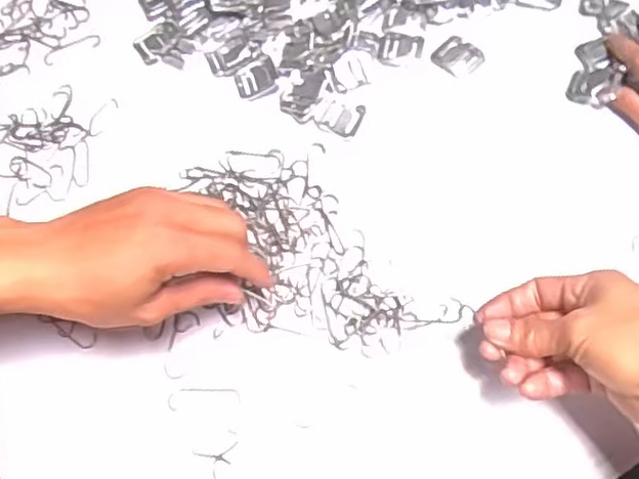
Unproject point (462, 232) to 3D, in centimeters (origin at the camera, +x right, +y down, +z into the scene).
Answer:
(9.6, -0.4, 46.1)

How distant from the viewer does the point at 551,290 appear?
1.233ft

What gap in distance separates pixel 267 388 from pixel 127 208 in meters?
0.145

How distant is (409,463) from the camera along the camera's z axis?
16.10 inches

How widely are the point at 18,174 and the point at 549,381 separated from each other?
397 mm

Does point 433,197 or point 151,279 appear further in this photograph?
point 433,197

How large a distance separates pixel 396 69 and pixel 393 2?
0.062 metres

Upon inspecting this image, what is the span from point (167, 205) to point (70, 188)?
0.541 feet

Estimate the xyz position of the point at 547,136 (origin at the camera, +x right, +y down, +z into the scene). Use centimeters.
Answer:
(16.3, -7.4, 48.9)

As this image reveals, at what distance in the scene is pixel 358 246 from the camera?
0.463 m

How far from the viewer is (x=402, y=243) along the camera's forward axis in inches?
18.15

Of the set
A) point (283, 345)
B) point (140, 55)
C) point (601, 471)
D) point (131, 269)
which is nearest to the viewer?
point (131, 269)

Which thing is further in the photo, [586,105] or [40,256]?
[586,105]

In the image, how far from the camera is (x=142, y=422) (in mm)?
428

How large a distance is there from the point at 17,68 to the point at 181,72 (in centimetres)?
13.6

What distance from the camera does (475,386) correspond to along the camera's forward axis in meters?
0.418

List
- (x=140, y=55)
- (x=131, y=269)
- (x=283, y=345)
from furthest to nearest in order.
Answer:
(x=140, y=55), (x=283, y=345), (x=131, y=269)

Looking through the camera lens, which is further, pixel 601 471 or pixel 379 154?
pixel 379 154

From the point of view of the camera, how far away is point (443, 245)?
458 mm

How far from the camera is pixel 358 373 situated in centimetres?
42.9

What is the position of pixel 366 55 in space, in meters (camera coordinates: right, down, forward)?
(0.036, -0.140, 0.523)

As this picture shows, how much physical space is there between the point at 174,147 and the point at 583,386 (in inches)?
12.78

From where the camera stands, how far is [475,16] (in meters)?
0.534
